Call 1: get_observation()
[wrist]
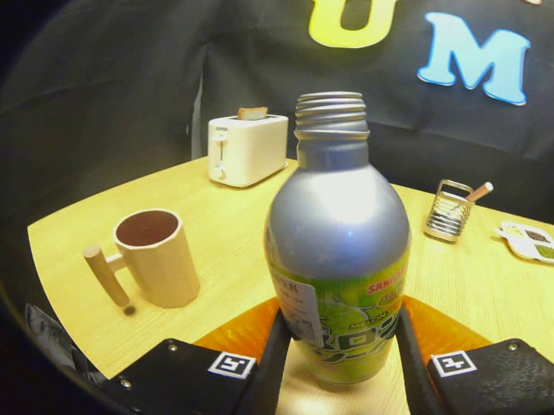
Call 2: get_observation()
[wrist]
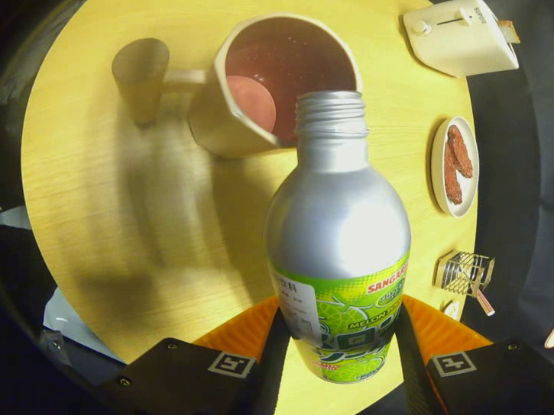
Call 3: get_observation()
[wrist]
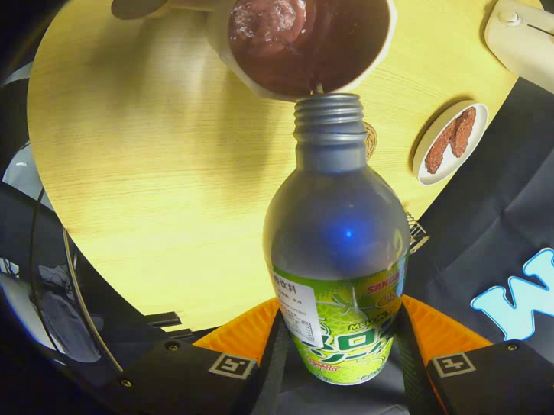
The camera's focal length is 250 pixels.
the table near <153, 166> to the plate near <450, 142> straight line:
457 millimeters.
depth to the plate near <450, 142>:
355 millimeters.
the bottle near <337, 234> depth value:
78 millimeters.
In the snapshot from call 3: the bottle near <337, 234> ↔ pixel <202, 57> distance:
195 millimeters.
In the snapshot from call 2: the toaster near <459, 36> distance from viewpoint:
210 millimeters.
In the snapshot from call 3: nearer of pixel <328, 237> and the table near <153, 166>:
Pixel <328, 237>.
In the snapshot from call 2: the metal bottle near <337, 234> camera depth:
78 millimeters.
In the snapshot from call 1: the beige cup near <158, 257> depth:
219 millimeters.
